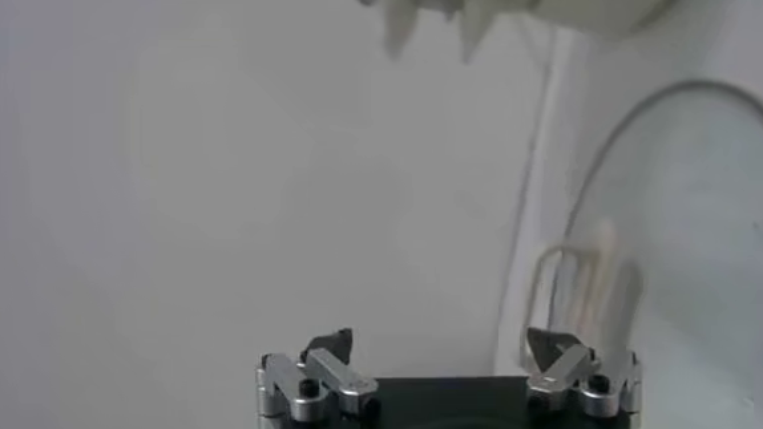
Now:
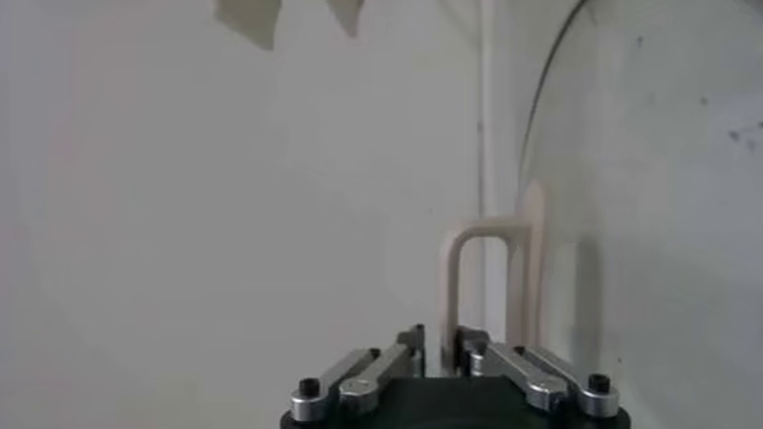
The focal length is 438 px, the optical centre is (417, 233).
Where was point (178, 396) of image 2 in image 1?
[217, 327]
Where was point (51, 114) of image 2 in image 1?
[155, 57]
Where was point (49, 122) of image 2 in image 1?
[152, 64]
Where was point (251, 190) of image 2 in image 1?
[319, 160]
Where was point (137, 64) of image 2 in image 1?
[241, 28]
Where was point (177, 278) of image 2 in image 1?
[238, 223]
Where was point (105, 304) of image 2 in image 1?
[169, 234]
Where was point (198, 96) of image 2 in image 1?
[290, 67]
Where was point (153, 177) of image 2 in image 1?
[235, 131]
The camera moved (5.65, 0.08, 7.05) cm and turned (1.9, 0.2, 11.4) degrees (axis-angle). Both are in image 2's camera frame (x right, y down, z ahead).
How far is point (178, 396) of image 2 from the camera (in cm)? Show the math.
Same point in image 1: (217, 327)
Lens distortion: small
Without the rotation = (217, 327) rotated by (-1.9, -0.2, -11.4) degrees = (238, 381)
Disparity in x = 238 - 178 = 60 px
Pixels from centre = 238 - 417 = -179 px
Depth = (focal length * move right - pixels from centre * move ahead) / disparity = (438 * 5.65 - (-179) * 7.05) / 60 = (2474.7 - (-1261.95)) / 60 = 3736.65 / 60 = 62.3 cm
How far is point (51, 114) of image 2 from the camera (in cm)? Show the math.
Same point in image 1: (155, 57)
Lens distortion: small
Without the rotation = (155, 57) rotated by (-1.9, -0.2, -11.4) degrees = (128, 128)
Disparity in x = 128 - 51 = 77 px
Pixels from centre = 128 - 417 = -289 px
Depth = (focal length * move right - pixels from centre * move ahead) / disparity = (438 * 5.65 - (-289) * 7.05) / 77 = (2474.7 - (-2037.45)) / 77 = 4512.15 / 77 = 58.6 cm
